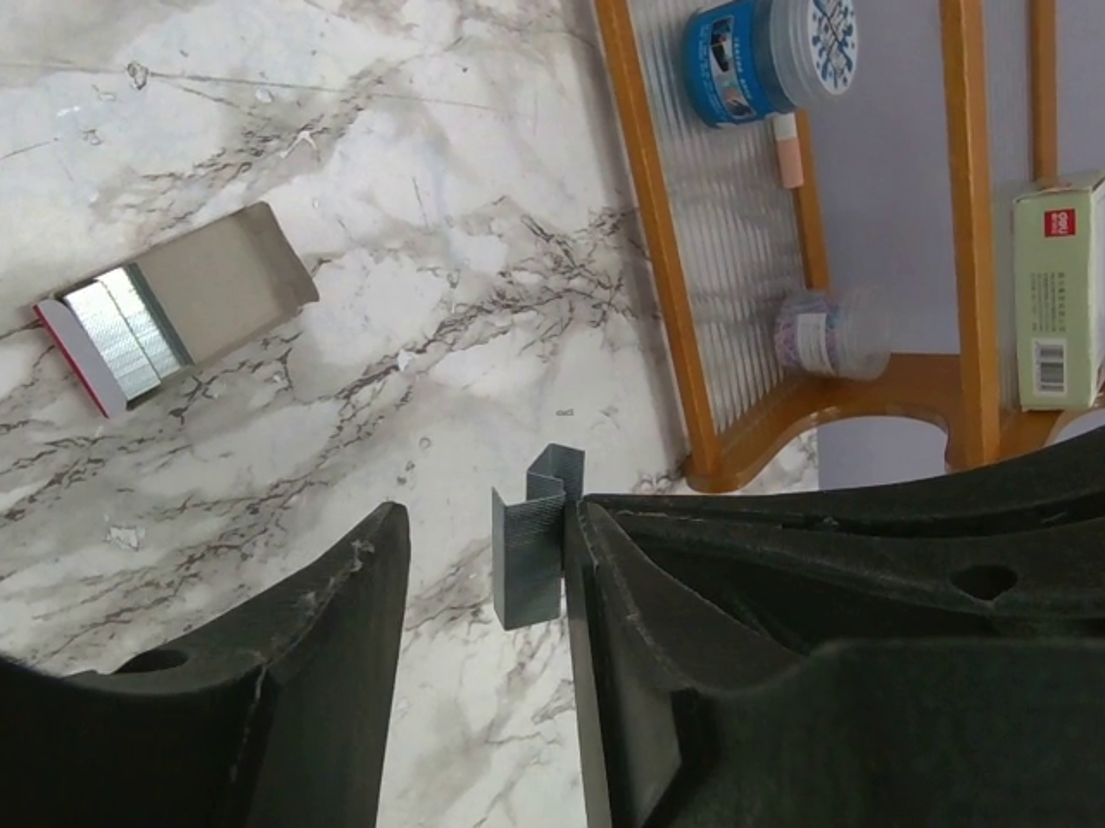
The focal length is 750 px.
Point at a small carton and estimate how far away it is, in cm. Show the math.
Pixel: (1060, 214)
Opposite edges: (1063, 178), (1063, 407)
Apparent size = 407 − 178 = 229 px
Real size ≈ 11.6 cm
Distance = focal length × real size / apparent size = 750 × 11.6 / 229 = 38.0 cm
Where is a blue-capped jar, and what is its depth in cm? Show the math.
Pixel: (770, 50)
Opposite edges: (682, 62), (857, 62)
Apparent size = 857 − 682 = 175 px
Real size ≈ 8.8 cm
Distance = focal length × real size / apparent size = 750 × 8.8 / 175 = 37.7 cm
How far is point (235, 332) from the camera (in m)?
0.255
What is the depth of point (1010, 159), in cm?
38.1
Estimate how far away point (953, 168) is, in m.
0.319
